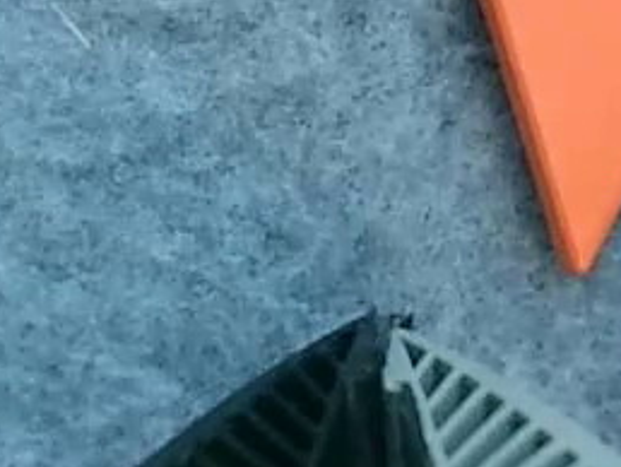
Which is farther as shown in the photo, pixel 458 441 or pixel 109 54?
pixel 109 54

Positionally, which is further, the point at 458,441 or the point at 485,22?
the point at 485,22

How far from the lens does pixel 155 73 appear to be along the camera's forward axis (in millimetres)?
132

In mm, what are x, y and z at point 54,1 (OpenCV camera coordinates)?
(-30, -27, 132)

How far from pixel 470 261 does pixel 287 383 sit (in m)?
0.030

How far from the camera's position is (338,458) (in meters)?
0.111

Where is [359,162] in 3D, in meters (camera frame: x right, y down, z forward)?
(0.006, -0.009, 0.131)

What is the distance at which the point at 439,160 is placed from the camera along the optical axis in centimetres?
13.1

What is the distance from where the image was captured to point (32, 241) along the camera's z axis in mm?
132

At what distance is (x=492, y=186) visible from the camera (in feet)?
0.430

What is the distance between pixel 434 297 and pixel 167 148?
37mm

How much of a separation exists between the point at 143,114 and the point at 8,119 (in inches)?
0.60

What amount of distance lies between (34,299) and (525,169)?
0.060m

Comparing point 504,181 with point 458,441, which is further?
point 504,181

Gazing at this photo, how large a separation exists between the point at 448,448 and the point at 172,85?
0.056m

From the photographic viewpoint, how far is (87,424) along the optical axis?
13.2 centimetres

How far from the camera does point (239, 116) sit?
13.1cm

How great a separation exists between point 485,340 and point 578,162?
0.082 feet

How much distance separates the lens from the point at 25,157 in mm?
132

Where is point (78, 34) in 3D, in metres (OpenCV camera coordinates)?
(-0.027, -0.023, 0.132)

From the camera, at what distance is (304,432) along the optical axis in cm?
10.9
